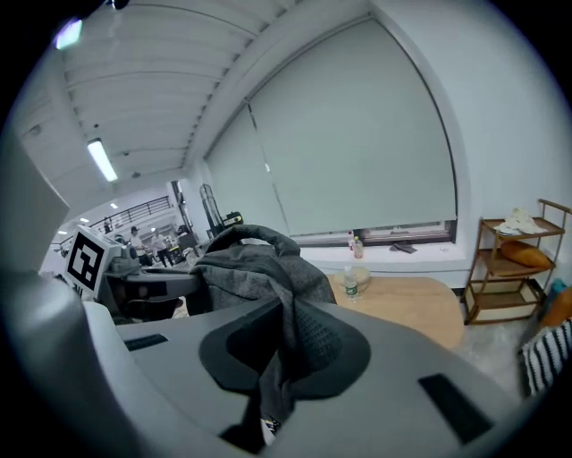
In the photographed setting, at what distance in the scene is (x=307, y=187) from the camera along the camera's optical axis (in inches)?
64.02

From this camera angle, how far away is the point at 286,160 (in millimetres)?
1665

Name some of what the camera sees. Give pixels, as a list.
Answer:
- cloth (255, 265)

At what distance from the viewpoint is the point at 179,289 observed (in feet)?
0.472

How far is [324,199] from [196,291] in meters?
1.549

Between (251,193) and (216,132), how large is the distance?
5.382ft

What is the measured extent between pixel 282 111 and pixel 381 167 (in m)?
1.378

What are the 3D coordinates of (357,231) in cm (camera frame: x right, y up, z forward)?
(78.6, -1.7, 142.9)

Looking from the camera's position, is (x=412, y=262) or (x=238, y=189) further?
(x=238, y=189)

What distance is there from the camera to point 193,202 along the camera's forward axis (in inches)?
153.81

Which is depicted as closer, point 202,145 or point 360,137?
point 360,137

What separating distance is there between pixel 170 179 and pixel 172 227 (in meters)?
2.575

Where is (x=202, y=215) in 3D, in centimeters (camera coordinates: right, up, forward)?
(-255.6, 44.2, 369.8)

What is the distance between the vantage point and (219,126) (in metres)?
2.145

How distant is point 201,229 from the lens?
4179mm

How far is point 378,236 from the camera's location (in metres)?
1.493

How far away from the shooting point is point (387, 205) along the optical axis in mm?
1137

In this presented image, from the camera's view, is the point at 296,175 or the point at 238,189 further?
the point at 238,189
